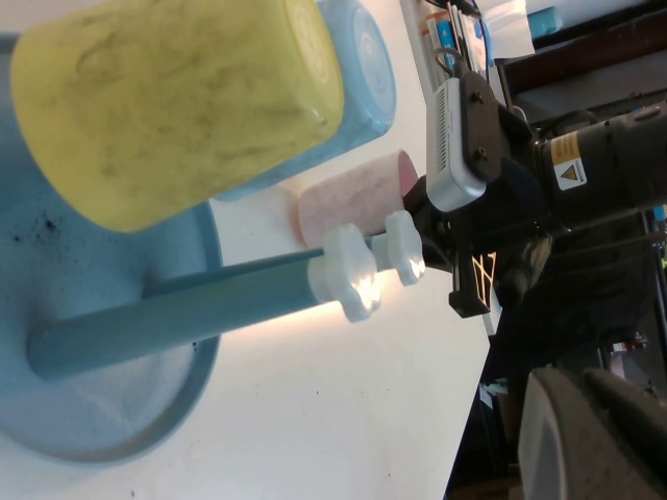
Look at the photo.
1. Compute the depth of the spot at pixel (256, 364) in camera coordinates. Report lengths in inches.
about 15.6 in
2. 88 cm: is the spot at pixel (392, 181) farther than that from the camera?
no
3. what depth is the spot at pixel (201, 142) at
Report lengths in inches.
about 8.1 in
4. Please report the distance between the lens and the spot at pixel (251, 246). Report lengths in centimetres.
about 42.4 cm
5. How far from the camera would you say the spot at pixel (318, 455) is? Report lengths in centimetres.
about 43.8 cm
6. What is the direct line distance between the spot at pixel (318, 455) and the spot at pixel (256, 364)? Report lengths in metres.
about 0.091 m
